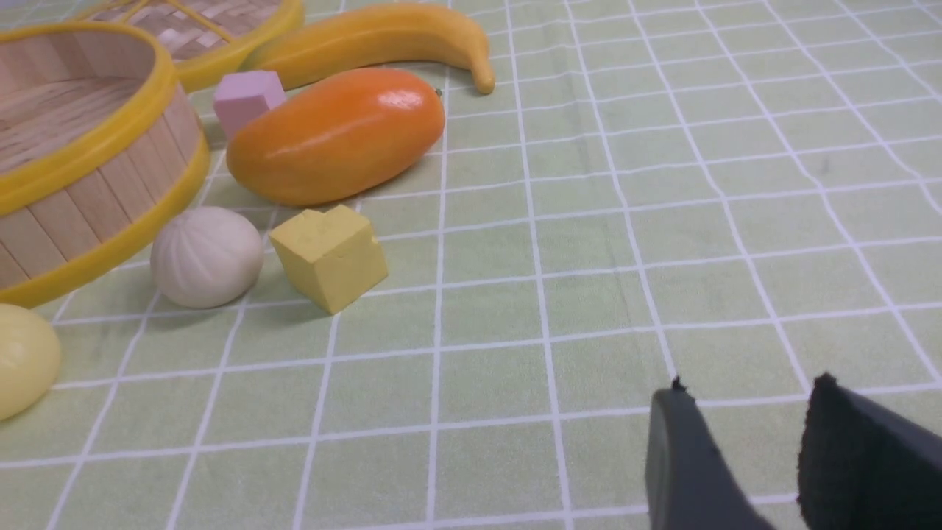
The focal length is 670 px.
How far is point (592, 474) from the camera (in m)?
0.24
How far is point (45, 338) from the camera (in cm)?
29.1
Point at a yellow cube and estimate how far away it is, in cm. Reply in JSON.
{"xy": [325, 244], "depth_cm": 29.5}
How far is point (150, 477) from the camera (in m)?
0.26
